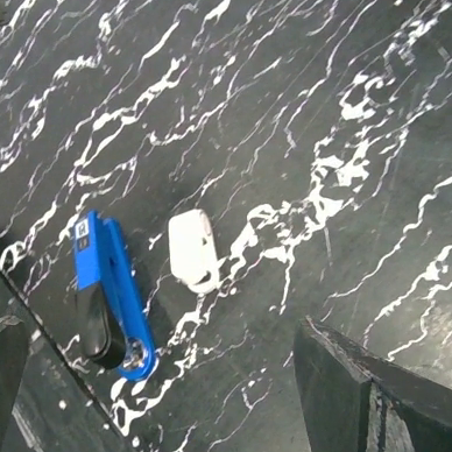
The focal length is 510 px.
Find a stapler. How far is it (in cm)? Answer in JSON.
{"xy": [111, 319], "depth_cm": 38.5}
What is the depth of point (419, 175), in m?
0.362
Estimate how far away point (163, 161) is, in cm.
47.3
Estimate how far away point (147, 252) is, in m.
0.451
